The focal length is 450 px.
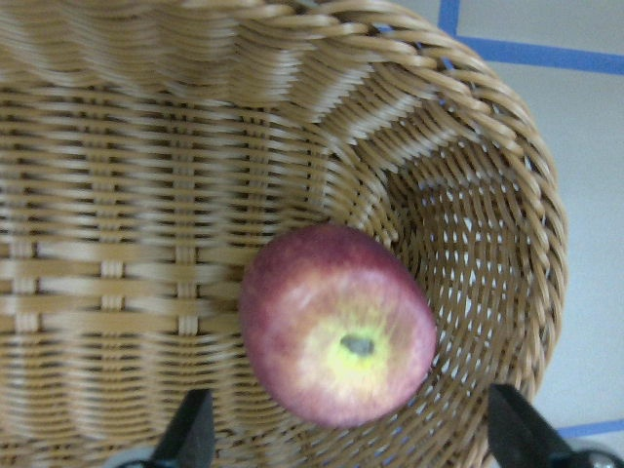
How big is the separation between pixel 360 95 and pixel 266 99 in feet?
0.132

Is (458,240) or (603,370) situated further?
(603,370)

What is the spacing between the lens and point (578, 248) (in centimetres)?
28.0

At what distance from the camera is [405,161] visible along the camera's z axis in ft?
0.695

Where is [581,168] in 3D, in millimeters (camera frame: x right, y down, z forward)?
(156, -38, 263)

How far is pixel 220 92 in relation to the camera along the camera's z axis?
186 millimetres

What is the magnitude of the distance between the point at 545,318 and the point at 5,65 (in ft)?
0.770

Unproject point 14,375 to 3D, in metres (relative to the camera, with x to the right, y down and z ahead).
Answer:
(-0.135, 0.064, 0.203)

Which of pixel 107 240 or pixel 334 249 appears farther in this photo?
pixel 107 240

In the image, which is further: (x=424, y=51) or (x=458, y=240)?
(x=458, y=240)

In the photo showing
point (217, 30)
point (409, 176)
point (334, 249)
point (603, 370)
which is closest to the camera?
point (217, 30)

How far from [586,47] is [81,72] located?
248 mm

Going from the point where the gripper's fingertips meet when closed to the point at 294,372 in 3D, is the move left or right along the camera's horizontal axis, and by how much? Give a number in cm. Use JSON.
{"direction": "left", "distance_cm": 1.8}

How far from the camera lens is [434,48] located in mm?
149

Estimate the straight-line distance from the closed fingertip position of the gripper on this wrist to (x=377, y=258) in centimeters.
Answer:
5.0

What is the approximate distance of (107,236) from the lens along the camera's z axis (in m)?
0.197

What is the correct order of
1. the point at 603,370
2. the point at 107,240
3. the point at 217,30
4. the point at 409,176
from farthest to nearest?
the point at 603,370, the point at 409,176, the point at 107,240, the point at 217,30

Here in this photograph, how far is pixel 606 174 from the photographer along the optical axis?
0.880 ft

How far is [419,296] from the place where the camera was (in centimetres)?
17.0

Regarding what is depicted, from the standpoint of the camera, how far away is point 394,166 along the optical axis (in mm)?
219

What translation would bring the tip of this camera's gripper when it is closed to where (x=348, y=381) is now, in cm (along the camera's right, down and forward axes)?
(0.1, -0.5, 0.2)

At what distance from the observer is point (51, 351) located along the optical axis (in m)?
0.205

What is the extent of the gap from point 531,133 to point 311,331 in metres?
0.108

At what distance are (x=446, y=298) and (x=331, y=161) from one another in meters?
0.093

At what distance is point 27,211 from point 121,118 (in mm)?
54

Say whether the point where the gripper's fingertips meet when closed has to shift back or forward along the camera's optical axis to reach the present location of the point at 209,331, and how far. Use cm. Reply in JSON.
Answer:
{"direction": "forward", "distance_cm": 6.1}

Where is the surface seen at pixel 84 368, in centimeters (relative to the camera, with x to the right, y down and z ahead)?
(-10.8, 6.3, 21.2)
